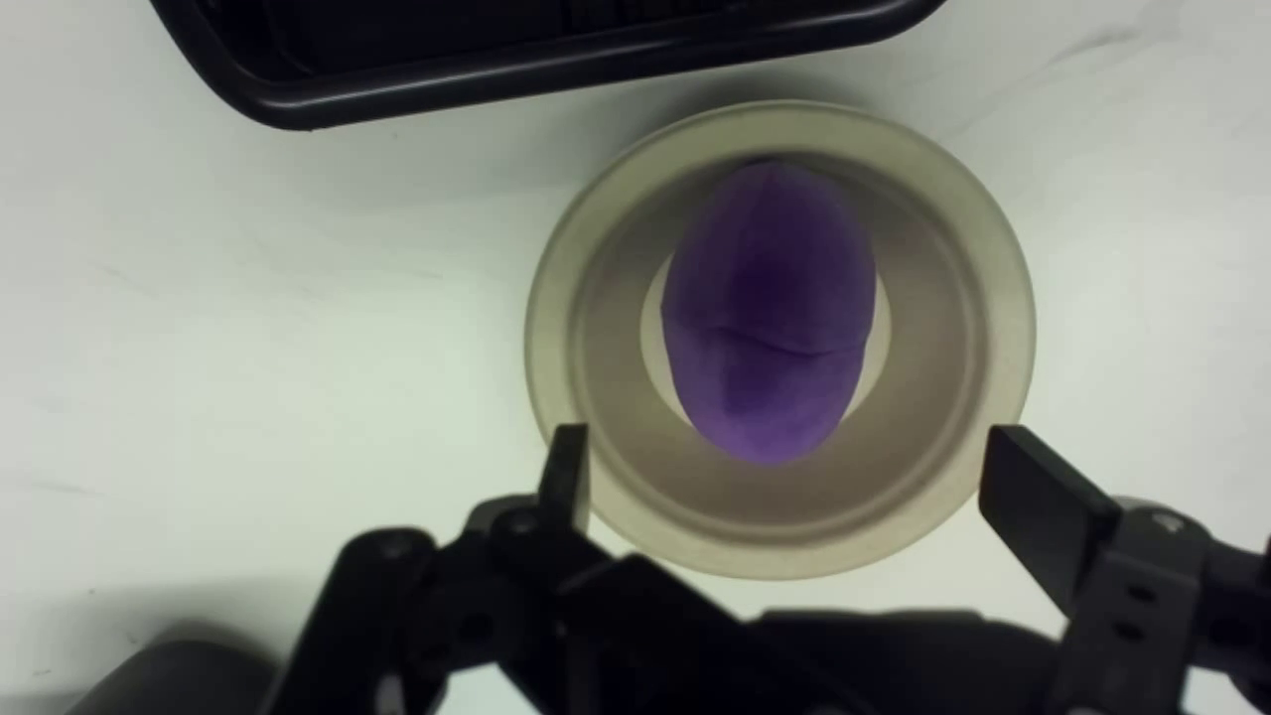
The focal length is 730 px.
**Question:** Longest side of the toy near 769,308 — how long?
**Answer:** 3.3 in

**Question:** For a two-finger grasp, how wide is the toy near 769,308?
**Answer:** 2.3 in

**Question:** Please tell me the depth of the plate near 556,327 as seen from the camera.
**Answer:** 9.5 in

